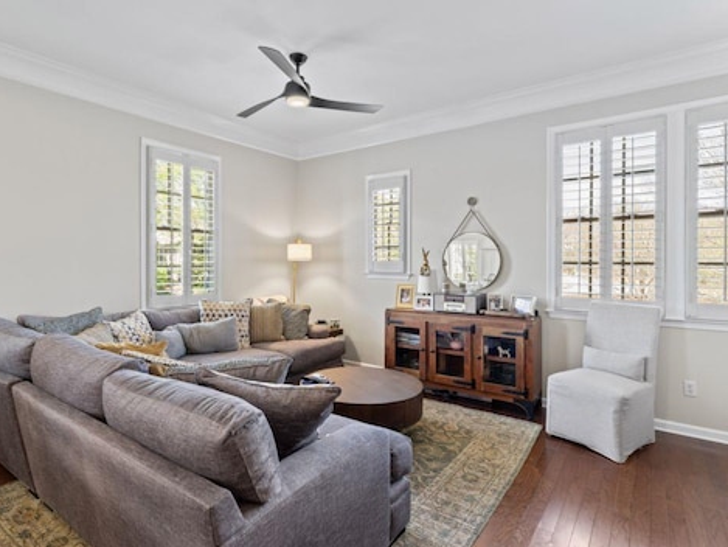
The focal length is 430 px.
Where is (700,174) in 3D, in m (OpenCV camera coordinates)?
(2.64, -0.77, 3.55)

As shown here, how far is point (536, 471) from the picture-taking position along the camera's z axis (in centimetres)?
286

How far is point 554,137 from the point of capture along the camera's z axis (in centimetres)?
415

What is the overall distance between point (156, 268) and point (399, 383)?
2742 mm

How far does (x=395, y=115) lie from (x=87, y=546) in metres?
4.50

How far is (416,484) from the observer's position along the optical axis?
8.59ft

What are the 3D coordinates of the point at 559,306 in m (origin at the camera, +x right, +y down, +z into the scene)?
(1.81, 0.32, 4.11)

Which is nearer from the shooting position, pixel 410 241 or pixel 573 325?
pixel 573 325

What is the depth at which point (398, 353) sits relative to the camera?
4644 millimetres

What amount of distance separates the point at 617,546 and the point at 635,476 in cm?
87

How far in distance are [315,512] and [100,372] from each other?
1.09m

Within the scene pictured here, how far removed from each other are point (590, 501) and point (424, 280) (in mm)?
2601

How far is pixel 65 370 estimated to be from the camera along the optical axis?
1.93 metres

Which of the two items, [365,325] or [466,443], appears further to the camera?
[365,325]

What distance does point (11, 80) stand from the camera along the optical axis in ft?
10.8

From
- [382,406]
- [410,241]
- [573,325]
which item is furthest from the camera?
[410,241]

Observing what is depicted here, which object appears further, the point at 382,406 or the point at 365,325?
the point at 365,325

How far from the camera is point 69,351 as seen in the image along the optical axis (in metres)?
2.00

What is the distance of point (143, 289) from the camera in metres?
4.20

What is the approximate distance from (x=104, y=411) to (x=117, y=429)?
0.13 m

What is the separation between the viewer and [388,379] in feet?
11.2

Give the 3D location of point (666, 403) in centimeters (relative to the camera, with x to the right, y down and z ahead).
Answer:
(244, 106, 361)

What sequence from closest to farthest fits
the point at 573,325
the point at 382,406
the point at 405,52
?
the point at 382,406, the point at 405,52, the point at 573,325
